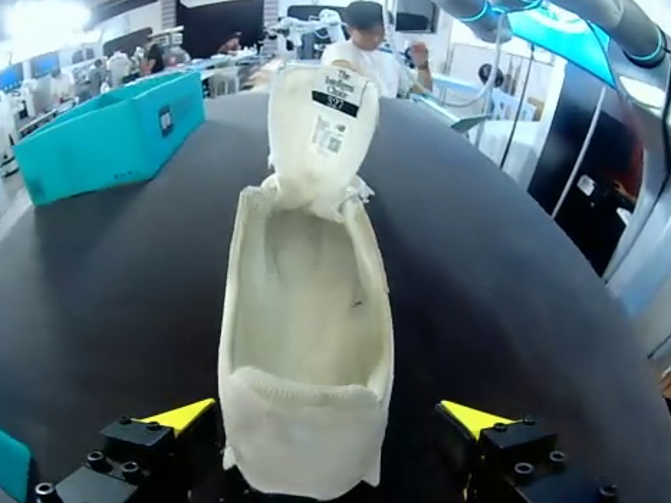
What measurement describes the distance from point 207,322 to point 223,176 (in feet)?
0.867

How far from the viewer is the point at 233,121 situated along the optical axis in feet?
2.104

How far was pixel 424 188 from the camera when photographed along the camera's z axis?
0.422m

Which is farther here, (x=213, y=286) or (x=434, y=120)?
(x=434, y=120)

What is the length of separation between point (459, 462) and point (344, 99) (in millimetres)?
185

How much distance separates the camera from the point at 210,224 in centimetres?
32.1

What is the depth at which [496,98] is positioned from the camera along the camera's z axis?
2.135 m

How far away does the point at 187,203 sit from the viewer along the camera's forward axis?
1.170 feet

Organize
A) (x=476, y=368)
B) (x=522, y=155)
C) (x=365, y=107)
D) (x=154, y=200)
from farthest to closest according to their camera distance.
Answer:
1. (x=522, y=155)
2. (x=154, y=200)
3. (x=476, y=368)
4. (x=365, y=107)

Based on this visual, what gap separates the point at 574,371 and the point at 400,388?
180 millimetres

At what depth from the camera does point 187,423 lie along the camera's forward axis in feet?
0.237

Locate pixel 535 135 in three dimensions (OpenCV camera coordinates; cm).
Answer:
(128.4, -79.6, 156.5)

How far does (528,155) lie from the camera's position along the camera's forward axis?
1651mm

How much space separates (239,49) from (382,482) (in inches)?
229.67

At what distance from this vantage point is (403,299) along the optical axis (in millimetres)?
256

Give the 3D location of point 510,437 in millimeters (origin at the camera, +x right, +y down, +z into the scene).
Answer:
(48, 48, 60)

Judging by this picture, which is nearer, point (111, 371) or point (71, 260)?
point (111, 371)

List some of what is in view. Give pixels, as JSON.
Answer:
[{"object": "shoe", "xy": [303, 326]}]
